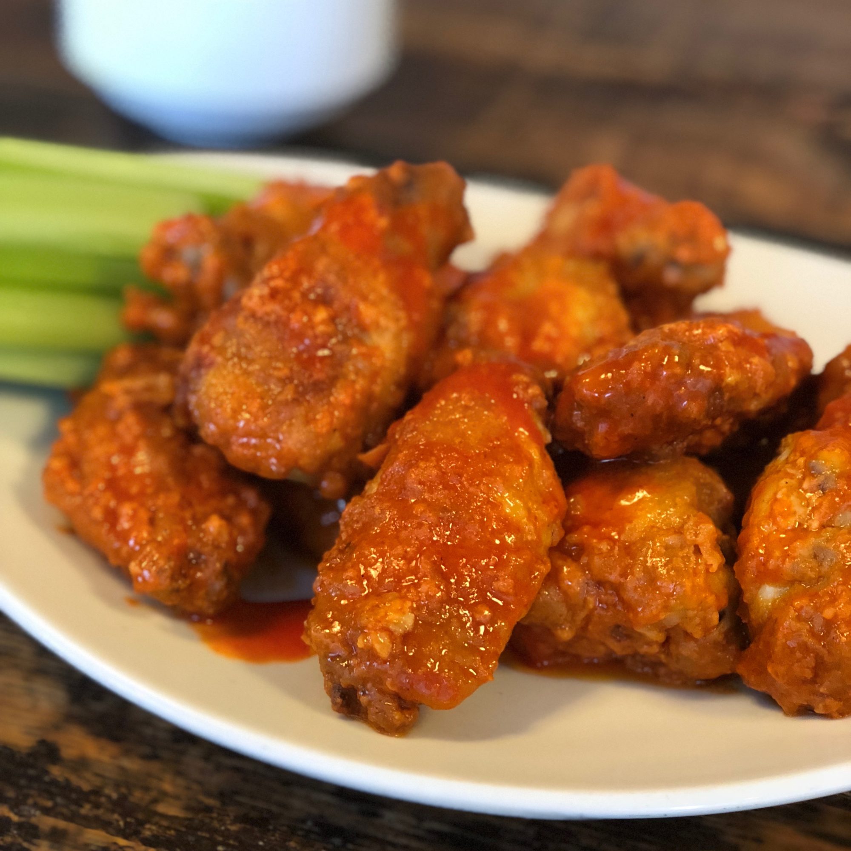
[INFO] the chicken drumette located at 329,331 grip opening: 42 mm
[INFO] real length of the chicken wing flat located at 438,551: 77 mm
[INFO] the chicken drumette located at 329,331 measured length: 84 mm
